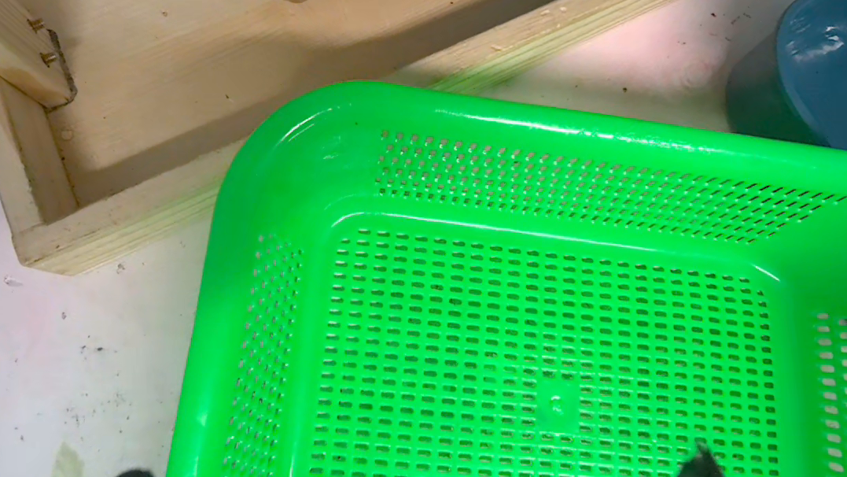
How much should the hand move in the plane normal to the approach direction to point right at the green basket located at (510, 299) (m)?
Move the gripper 0.059m to the right and 0.116m down.

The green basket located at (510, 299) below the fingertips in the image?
No.

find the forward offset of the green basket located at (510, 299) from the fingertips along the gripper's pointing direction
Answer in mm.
187mm along the approach axis.

